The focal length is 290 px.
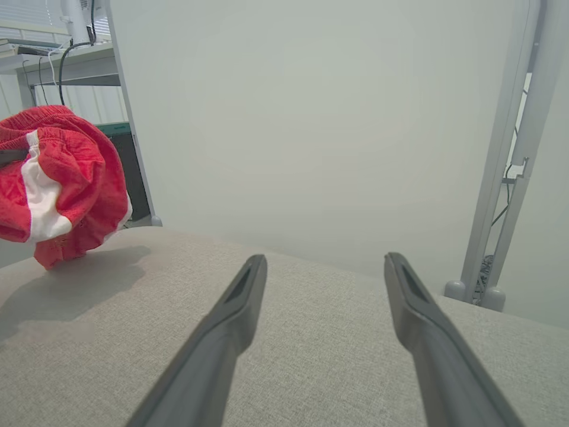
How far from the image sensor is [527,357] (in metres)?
0.232

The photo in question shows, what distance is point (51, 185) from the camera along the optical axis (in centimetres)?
31.7

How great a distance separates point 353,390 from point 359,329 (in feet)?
0.233

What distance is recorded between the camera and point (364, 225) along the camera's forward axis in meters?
0.643

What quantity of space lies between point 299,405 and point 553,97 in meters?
0.564

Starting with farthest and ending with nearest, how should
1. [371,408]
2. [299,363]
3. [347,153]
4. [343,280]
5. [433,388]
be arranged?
1. [347,153]
2. [343,280]
3. [299,363]
4. [371,408]
5. [433,388]

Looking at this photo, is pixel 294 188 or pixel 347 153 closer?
pixel 347 153

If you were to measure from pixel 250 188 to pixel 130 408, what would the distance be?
602mm

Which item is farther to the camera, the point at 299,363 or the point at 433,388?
the point at 299,363

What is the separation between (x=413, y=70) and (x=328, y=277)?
0.404 m

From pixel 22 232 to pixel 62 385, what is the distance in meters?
0.143

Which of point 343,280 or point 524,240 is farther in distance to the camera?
point 524,240

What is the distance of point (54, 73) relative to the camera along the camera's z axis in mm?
1069

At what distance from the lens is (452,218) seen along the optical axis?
0.540 meters

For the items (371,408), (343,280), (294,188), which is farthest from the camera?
(294,188)

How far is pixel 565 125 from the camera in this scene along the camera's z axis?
0.409 m

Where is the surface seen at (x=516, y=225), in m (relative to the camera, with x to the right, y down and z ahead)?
(0.427, 0.023, 0.490)

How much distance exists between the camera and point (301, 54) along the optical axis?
23.81 inches

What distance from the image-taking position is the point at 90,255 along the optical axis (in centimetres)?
47.9

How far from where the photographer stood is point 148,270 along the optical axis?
1.376 feet

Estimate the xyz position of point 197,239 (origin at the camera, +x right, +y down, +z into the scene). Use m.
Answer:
(-0.152, 0.046, 0.543)

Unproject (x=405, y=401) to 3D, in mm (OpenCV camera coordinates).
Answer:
(86, 136, 201)

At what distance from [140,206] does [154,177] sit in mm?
496
